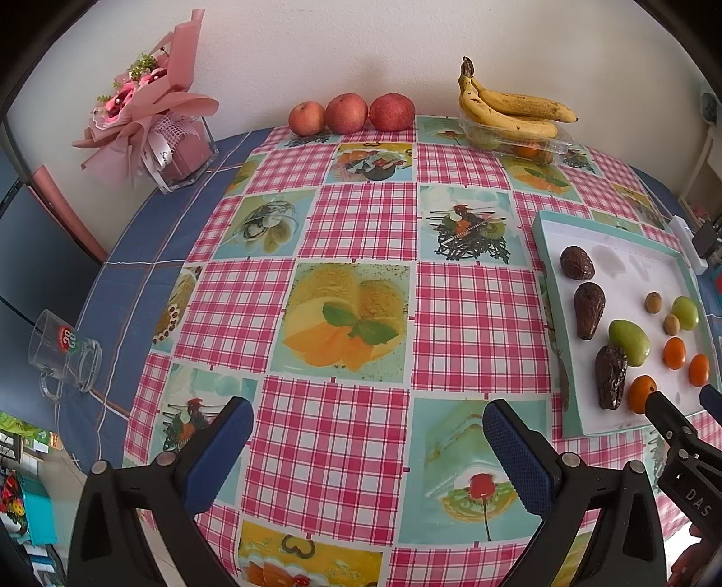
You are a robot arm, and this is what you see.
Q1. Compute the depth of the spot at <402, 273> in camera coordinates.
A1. approx. 25.2 cm

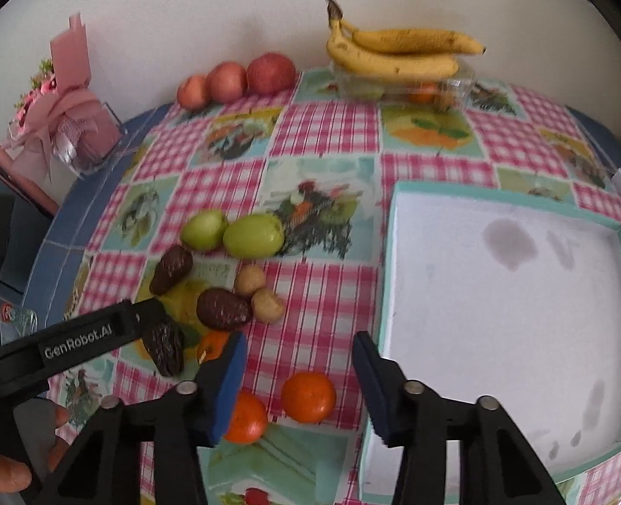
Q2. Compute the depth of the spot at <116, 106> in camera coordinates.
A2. approx. 46.7 cm

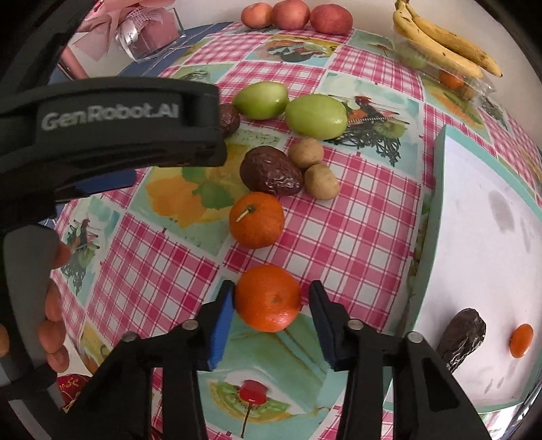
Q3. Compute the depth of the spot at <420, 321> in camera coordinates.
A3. approx. 10.7 cm

